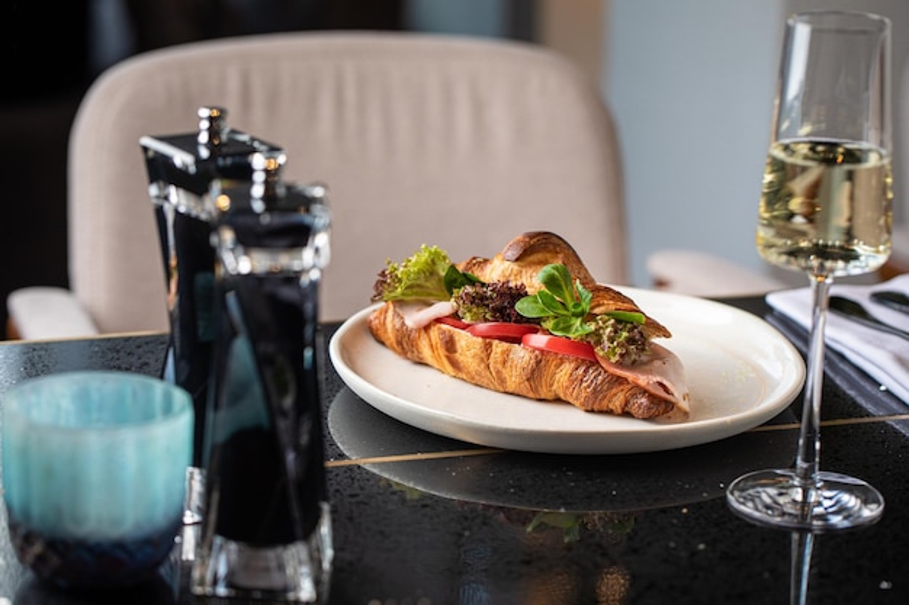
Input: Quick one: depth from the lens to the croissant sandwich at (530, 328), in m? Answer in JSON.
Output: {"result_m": 1.07}
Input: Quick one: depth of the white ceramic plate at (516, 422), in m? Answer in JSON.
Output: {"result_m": 1.03}
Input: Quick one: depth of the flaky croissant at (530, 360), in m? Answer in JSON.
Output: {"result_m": 1.04}
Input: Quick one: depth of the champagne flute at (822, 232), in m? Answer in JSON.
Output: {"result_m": 0.93}
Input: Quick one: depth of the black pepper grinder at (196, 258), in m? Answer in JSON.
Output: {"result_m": 0.92}
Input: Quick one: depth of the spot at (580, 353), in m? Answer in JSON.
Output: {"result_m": 1.04}
